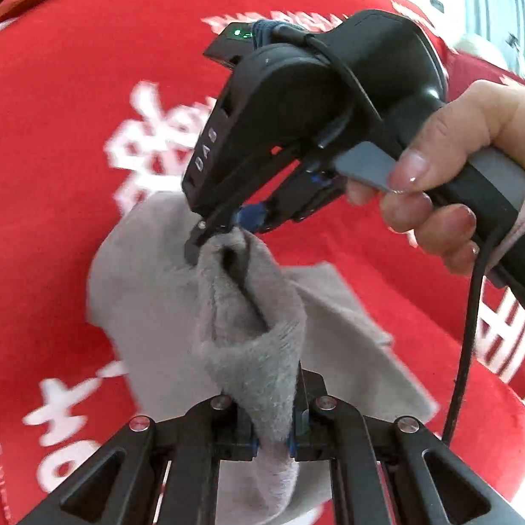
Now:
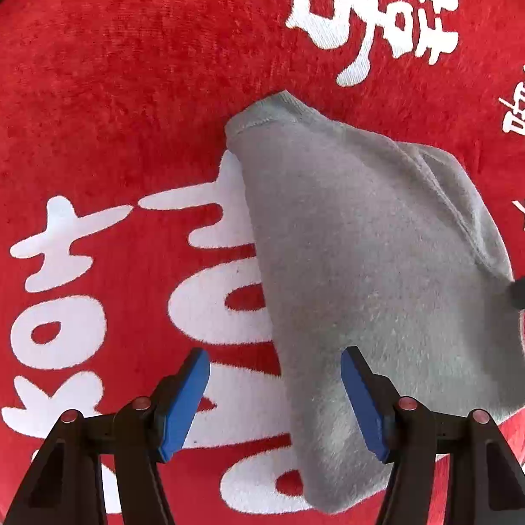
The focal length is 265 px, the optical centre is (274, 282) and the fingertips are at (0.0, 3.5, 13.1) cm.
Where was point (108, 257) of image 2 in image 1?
[93, 413]
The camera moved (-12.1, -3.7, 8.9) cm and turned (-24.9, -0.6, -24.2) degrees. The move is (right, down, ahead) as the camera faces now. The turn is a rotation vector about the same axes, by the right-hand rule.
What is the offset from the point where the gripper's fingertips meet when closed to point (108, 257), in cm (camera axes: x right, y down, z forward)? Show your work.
Match in image 1: (93, 413)
Lens distortion: too large to triangulate
Depth ≈ 19.9 cm
Right of the camera ≈ -14.5 cm
Down from the camera ≈ -2.2 cm
Offset = (right, down, depth) - fingertips = (-14.5, -2.2, 19.9) - (0.0, 3.5, 13.1) = (-14.5, -5.7, 6.8) cm
Between the fingers? no
